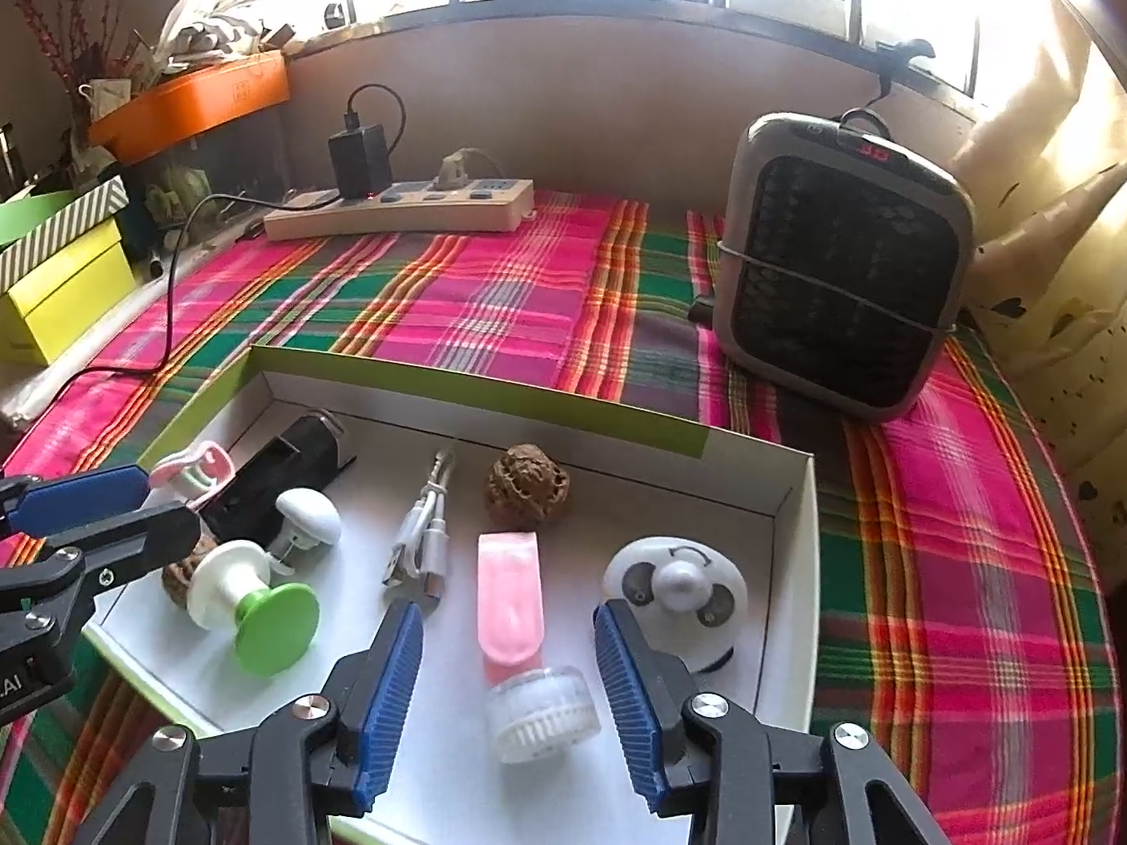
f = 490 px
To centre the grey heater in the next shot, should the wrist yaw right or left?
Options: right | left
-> right
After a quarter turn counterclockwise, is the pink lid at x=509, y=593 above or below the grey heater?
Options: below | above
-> below
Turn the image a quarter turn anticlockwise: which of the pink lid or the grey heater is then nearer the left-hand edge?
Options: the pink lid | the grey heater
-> the grey heater
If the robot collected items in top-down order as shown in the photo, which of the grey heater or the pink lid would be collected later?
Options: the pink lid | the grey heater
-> the pink lid
